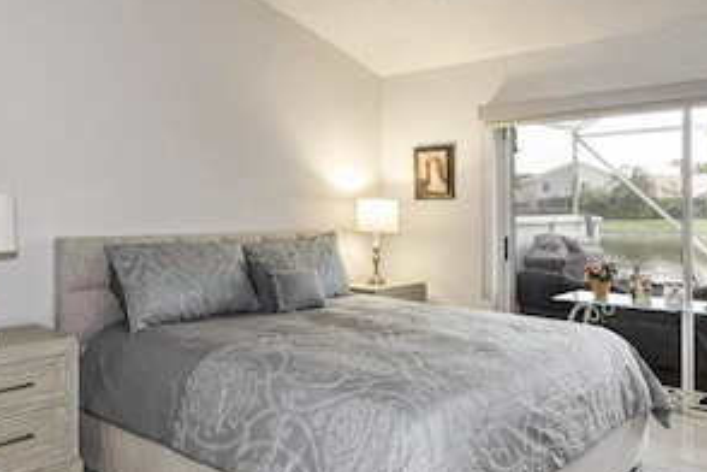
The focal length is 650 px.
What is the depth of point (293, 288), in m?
3.637
